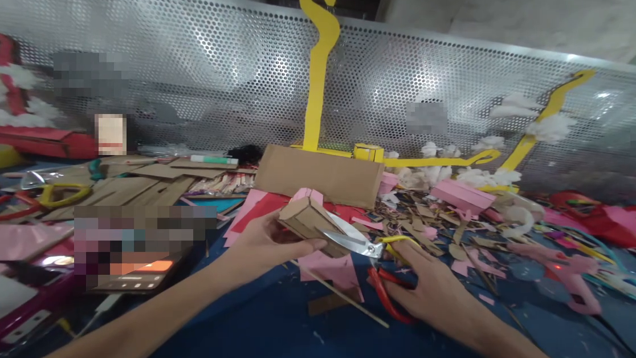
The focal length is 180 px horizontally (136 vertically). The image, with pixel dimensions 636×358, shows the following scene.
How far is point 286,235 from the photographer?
254 millimetres

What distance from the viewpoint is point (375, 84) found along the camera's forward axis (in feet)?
1.460

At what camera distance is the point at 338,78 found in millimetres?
448

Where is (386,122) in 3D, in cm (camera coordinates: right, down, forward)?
(19.8, -21.6, 50.6)

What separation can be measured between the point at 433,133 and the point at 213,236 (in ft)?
2.133

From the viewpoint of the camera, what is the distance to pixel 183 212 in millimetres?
308

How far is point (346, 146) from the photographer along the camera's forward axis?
552mm

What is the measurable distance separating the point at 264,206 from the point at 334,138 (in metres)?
0.328

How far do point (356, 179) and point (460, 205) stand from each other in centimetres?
28.5

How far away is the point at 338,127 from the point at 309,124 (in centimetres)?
10.5

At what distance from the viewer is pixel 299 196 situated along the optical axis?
1.316ft

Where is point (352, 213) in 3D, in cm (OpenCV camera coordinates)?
(8.2, 10.7, 41.8)

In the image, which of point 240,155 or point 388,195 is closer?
point 388,195

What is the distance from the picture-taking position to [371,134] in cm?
52.8

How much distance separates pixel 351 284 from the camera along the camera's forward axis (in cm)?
26.7

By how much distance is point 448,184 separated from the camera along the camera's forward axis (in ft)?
1.569

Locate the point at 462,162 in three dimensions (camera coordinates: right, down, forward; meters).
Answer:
(0.445, -0.069, 0.525)

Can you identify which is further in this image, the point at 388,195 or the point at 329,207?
the point at 388,195

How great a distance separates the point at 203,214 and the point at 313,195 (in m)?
0.209

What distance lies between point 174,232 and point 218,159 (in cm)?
31.1
